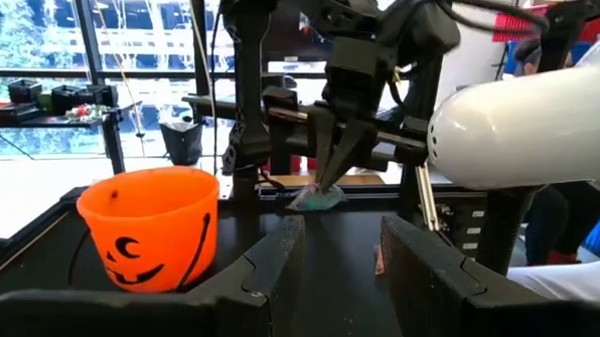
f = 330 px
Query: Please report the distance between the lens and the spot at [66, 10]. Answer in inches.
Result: Approx. 114.9 in
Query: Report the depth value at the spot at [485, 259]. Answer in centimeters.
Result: Approx. 22.1 cm
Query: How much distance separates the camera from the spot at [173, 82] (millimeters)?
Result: Approx. 3275 mm
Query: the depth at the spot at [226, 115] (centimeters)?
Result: Approx. 104.1 cm
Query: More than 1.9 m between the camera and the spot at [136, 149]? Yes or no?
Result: Yes
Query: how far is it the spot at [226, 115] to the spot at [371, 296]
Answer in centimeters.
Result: Approx. 76.2 cm
